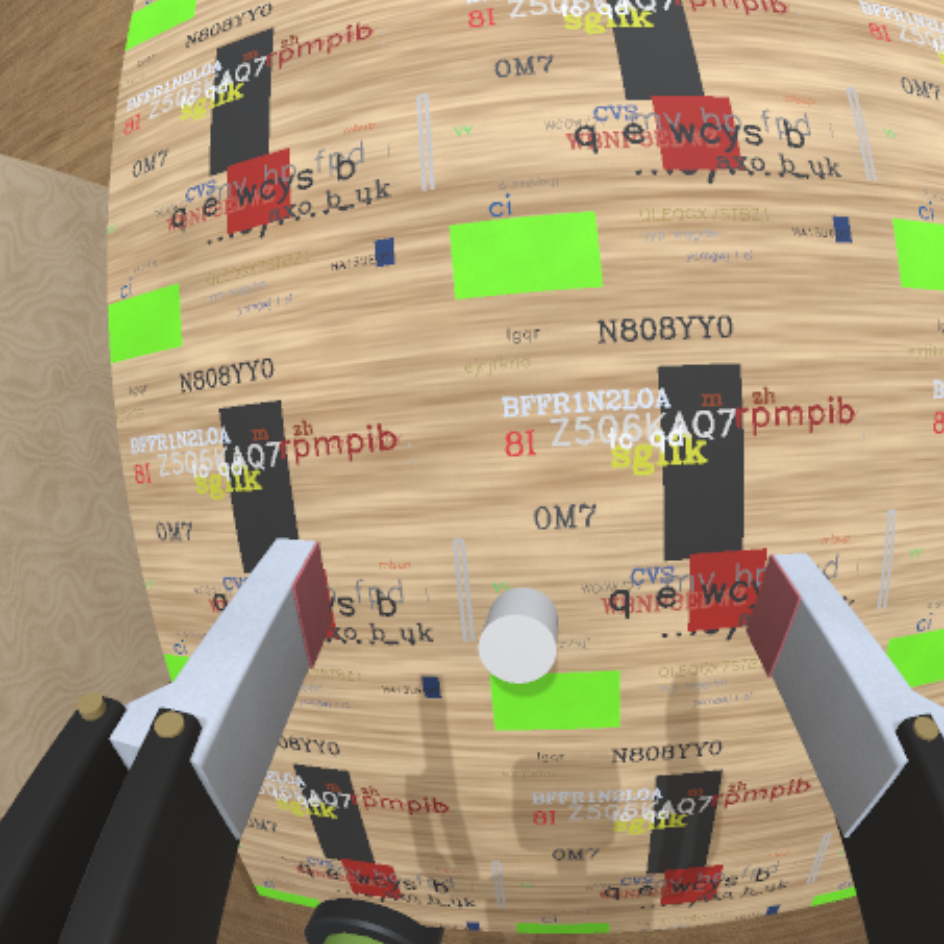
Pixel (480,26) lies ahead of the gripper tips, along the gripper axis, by 15.4 centimetres.
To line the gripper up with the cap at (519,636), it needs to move 0.4 centimetres left.
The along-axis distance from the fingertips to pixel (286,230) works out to 13.9 centimetres.
